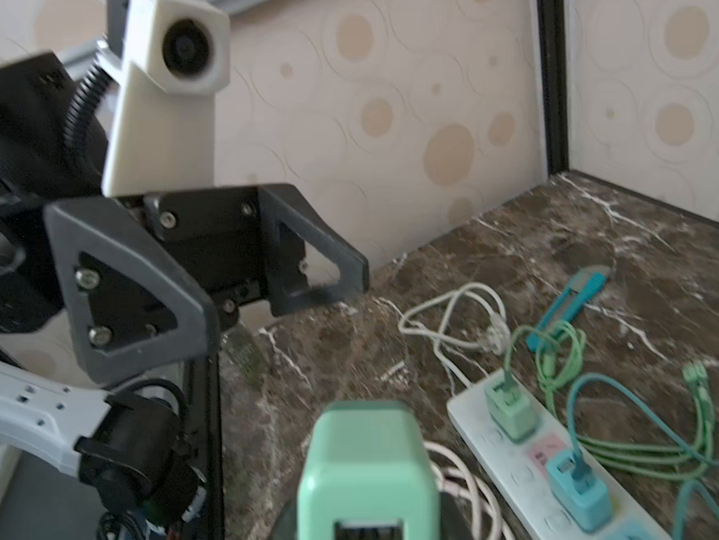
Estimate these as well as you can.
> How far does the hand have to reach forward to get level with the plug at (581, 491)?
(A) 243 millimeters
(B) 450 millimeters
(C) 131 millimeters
(C) 131 millimeters
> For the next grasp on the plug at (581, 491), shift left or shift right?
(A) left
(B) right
(B) right
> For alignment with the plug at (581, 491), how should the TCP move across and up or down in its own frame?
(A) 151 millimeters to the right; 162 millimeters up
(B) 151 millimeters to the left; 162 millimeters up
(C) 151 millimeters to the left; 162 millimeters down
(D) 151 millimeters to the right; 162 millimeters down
(D) 151 millimeters to the right; 162 millimeters down
